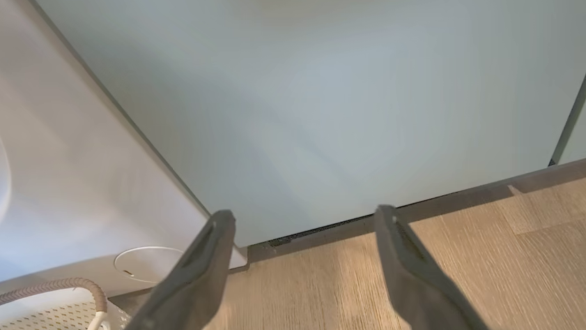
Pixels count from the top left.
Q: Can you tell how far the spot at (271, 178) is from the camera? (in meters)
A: 0.367 meters
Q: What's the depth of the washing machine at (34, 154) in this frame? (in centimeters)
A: 30.6 centimeters
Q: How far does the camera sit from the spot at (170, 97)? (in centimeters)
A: 27.9 centimeters
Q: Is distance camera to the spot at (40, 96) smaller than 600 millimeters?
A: Yes
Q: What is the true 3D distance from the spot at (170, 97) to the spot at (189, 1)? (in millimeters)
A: 80 millimeters
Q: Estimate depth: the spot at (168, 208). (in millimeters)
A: 385 millimeters
